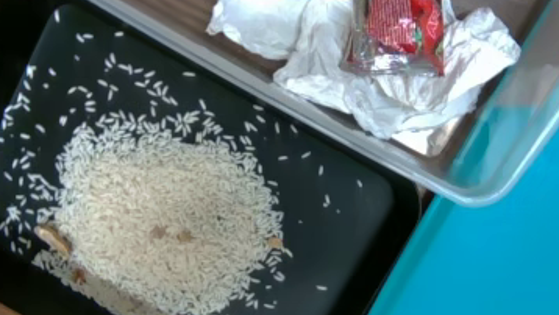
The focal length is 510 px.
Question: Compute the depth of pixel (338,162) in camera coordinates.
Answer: 31.9 cm

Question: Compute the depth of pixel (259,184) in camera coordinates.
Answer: 32.3 cm

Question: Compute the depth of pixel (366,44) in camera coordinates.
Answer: 26.6 cm

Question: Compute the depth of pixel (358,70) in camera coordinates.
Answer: 27.2 cm

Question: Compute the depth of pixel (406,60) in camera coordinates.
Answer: 26.5 cm

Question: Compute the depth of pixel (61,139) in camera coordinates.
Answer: 33.4 cm

